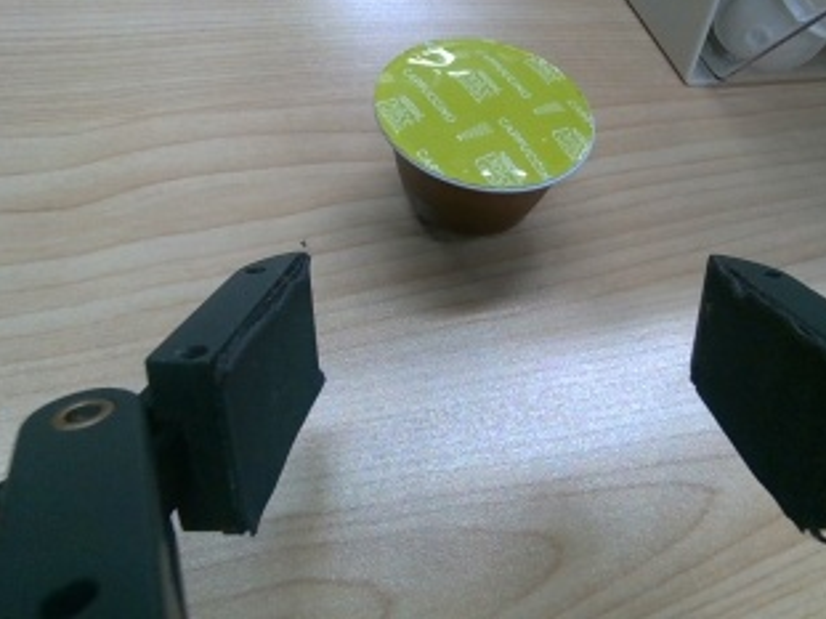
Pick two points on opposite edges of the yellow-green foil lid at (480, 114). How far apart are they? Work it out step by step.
True size ~ 5.3 cm
Opposite edges: (375, 114), (590, 114)
Size in pixels = 590 - 375 = 215 px
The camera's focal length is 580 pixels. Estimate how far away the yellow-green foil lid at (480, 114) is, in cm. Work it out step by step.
Distance from the camera = focal length * true size / size in pixels = 580 * 5.3 / 215 = 14.3 cm
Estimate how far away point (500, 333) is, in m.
0.147
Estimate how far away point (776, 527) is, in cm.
13.1
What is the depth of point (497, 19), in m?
0.221
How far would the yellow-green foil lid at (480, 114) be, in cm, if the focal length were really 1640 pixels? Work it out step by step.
Distance from the camera = focal length * true size / size in pixels = 1640 * 5.3 / 215 = 40.4 cm
